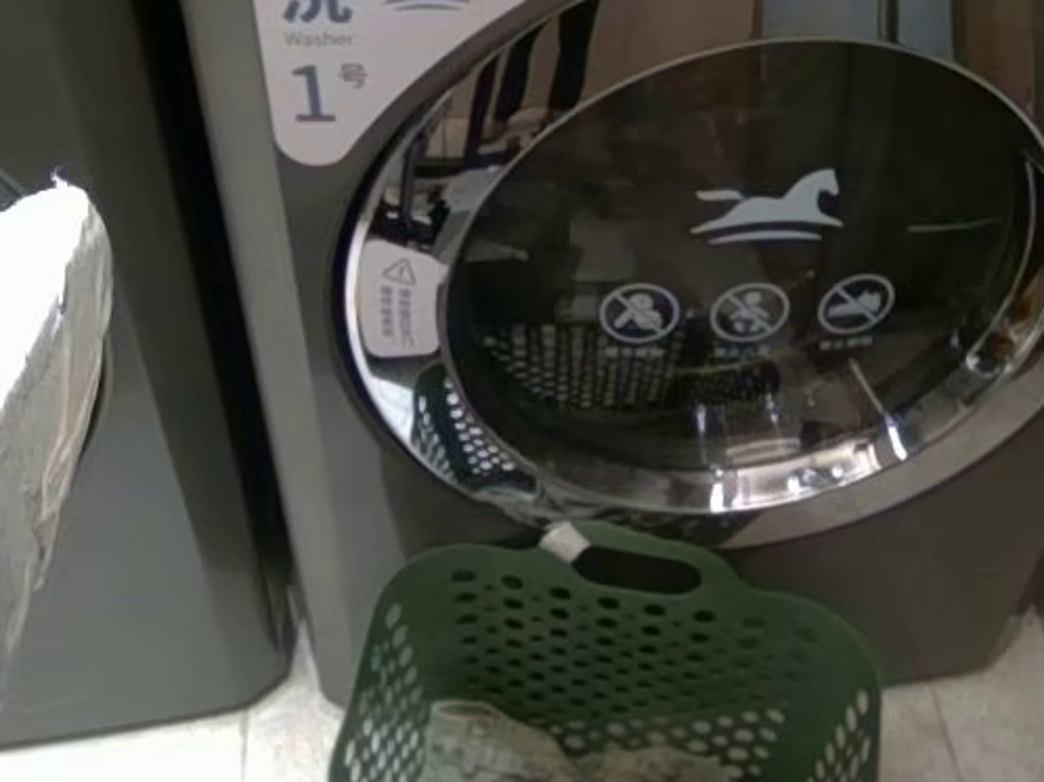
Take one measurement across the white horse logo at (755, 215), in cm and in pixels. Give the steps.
Real size ≈ 8.3 cm
Edge pixels: (694, 228), (822, 203)
Size in the image = √((822 − 694)² + (228 − 203)²) = 130 px
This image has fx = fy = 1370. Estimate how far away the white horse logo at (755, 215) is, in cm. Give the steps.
Distance = focal length × real size / size in the image = 1370 × 8.3 / 130 = 87.5 cm
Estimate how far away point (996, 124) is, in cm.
83.6
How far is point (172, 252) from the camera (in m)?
0.908
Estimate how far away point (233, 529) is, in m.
1.125
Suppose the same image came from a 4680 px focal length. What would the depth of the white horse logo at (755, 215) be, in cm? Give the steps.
Distance = focal length × real size / size in the image = 4680 × 8.3 / 130 = 298.8 cm
